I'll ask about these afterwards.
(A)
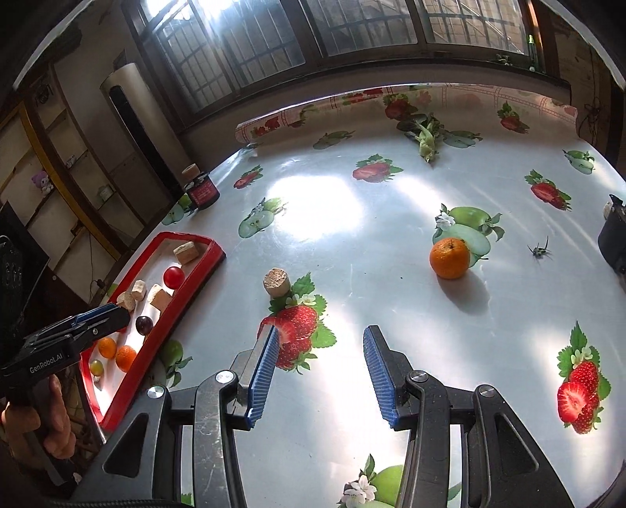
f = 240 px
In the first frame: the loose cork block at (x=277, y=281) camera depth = 226 mm
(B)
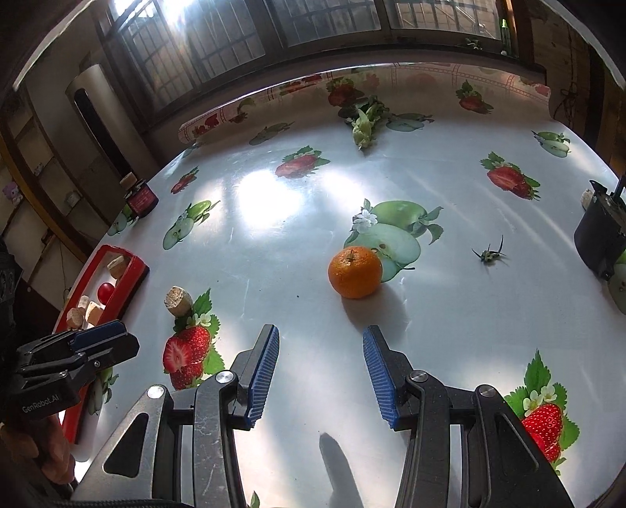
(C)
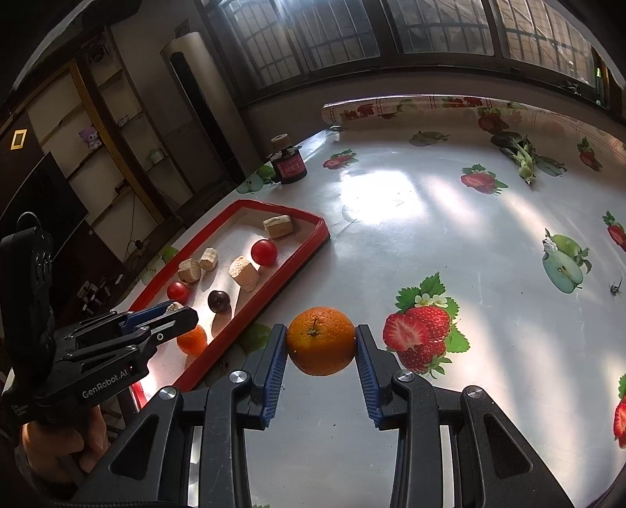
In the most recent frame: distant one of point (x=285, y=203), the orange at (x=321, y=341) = Point (x=285, y=203)
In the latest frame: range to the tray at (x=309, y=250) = 266 mm
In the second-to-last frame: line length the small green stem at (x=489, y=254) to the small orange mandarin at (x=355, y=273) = 111 mm
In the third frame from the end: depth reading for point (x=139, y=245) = 1321 mm
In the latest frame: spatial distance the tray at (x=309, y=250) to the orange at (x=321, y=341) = 170 mm
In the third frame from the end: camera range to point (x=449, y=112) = 381 mm
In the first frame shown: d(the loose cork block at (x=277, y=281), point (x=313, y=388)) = 104 mm
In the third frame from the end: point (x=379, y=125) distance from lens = 452 mm
